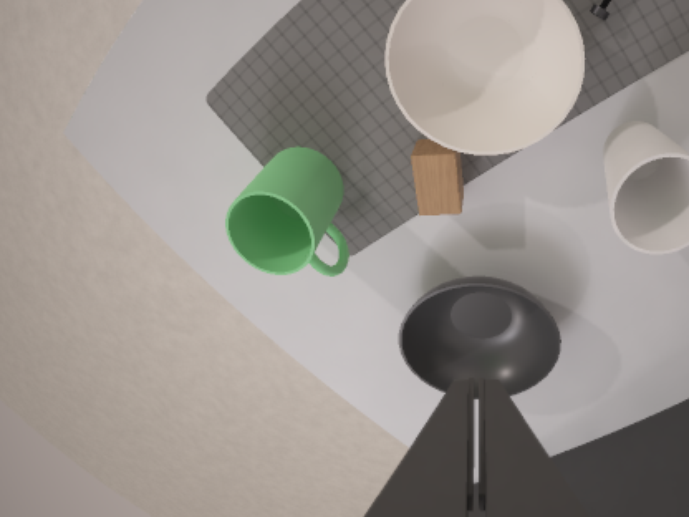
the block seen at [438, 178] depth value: 0.422 m
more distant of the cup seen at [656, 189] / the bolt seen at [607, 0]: the cup
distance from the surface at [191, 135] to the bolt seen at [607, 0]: 0.414 m
